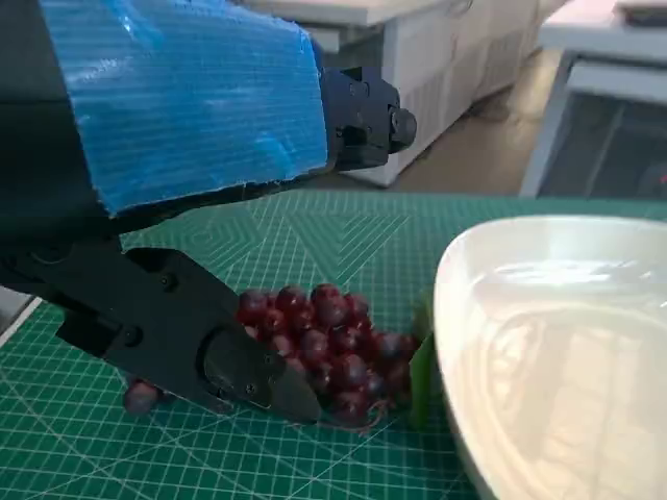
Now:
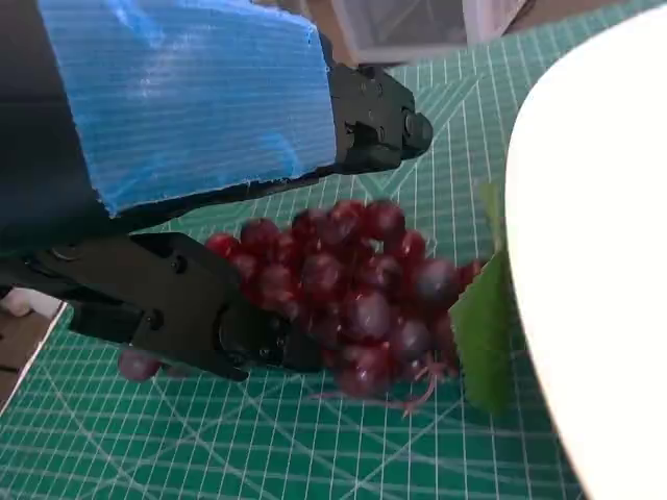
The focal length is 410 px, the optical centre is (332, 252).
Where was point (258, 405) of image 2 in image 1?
[233, 421]
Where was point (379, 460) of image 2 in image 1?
[328, 464]
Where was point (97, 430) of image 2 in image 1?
[66, 431]
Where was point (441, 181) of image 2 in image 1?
[378, 283]
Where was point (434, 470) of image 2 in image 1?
[365, 470]
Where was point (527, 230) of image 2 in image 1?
[444, 323]
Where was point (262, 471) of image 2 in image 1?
[236, 469]
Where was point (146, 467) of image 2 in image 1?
[124, 464]
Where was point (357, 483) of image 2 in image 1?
[312, 479]
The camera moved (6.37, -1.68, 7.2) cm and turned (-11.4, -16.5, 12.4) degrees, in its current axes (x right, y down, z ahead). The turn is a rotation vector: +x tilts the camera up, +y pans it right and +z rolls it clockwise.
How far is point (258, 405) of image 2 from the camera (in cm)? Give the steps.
Same point in image 1: (233, 421)
Lens distortion: small
With the camera's turn undone = (233, 421) rotated by (11.4, 16.5, -12.4) degrees = (382, 333)
Parallax in x = 382 - 258 = 124 px
Pixels from centre = 382 - 332 = 50 px
Depth = (focal length * move right - pixels from centre * move ahead) / parallax = (410 * 6.37 - 50 * 7.2) / 124 = (2611.7 - 360) / 124 = 2251.7 / 124 = 18.2 cm
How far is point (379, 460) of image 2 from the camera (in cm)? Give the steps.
Same point in image 1: (328, 464)
Lens distortion: small
With the camera's turn undone = (328, 464) rotated by (11.4, 16.5, -12.4) degrees = (481, 361)
Parallax in x = 481 - 379 = 102 px
Pixels from centre = 481 - 332 = 149 px
Depth = (focal length * move right - pixels from centre * move ahead) / parallax = (410 * 6.37 - 149 * 7.2) / 102 = (2611.7 - 1072.8) / 102 = 1538.9 / 102 = 15.1 cm
